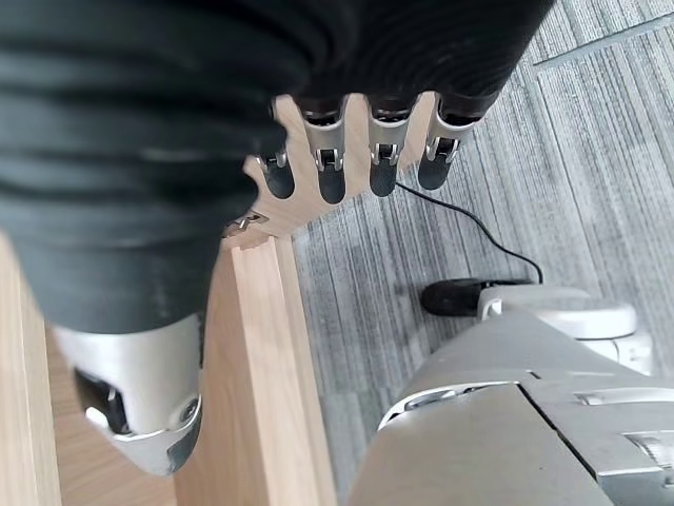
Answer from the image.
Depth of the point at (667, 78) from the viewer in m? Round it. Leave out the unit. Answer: 0.49
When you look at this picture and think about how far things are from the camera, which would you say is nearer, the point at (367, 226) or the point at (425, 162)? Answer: point at (425, 162)
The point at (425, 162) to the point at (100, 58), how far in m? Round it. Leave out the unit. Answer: 0.15
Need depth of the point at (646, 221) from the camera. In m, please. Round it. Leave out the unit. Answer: 0.49
